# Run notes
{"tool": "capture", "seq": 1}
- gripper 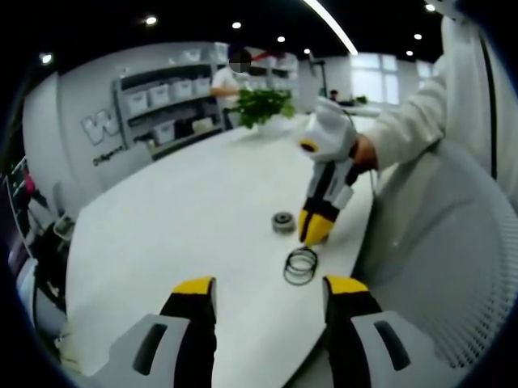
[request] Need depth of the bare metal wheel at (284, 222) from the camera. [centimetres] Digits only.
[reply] 29.0
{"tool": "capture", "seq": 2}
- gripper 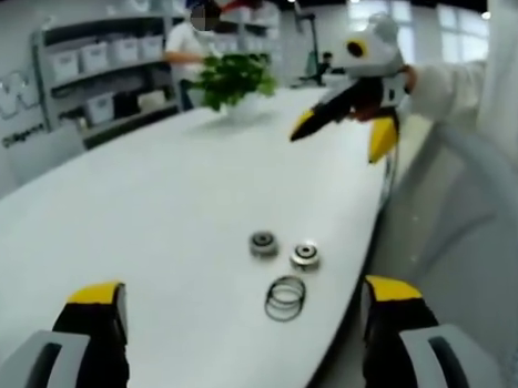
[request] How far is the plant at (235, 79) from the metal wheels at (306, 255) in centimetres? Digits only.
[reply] 75.8
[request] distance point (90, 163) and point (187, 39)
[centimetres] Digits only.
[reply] 133.4
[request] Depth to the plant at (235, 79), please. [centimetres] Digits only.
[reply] 82.6
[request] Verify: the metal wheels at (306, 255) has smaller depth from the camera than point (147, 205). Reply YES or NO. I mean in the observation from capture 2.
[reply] YES
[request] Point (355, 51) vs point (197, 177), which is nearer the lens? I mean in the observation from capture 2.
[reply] point (355, 51)
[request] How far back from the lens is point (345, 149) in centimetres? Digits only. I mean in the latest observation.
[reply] 63.3
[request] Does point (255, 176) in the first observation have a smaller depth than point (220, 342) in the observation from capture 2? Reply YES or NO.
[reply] NO
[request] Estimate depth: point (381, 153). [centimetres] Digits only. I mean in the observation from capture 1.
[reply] 21.2
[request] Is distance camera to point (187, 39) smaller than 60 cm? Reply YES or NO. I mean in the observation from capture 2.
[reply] NO
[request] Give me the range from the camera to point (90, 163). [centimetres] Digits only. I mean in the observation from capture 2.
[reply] 75.8
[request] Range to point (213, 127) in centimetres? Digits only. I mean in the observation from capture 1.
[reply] 241.1
